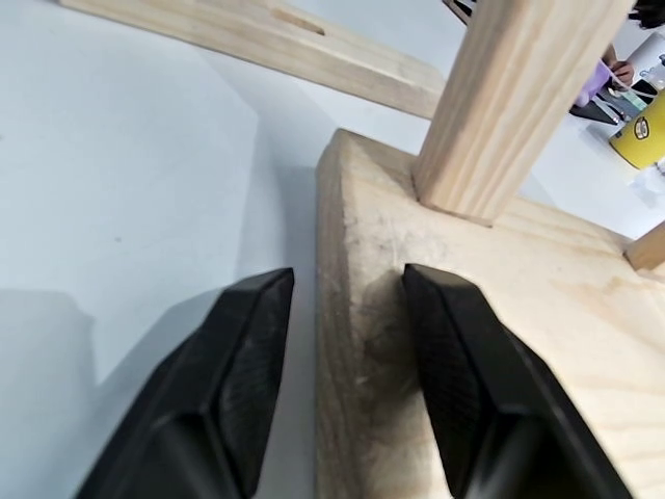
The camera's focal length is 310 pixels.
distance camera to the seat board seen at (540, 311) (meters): 0.12
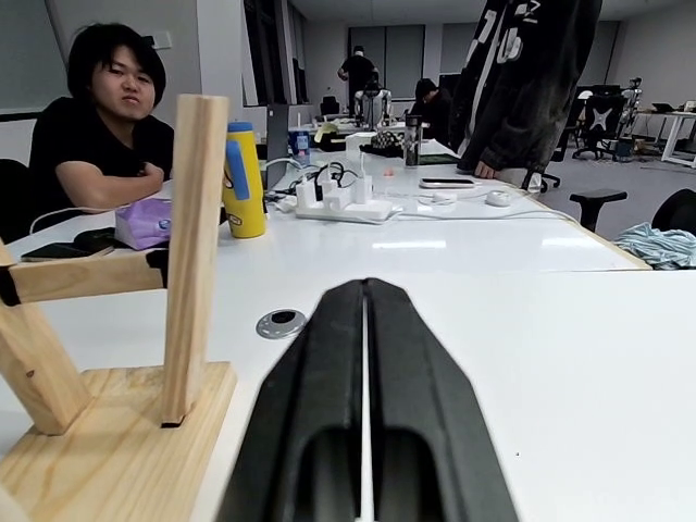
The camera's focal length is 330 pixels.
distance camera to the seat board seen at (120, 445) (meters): 0.23
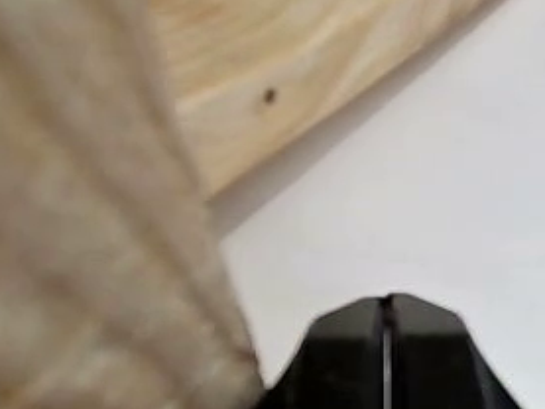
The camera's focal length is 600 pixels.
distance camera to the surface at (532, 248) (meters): 0.13
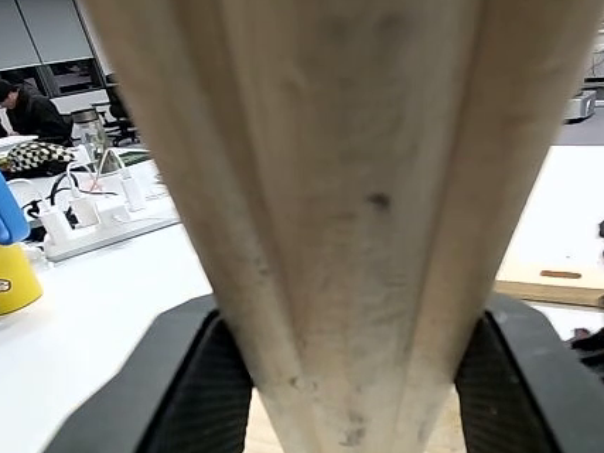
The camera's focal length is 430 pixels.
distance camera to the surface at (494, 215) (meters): 0.05
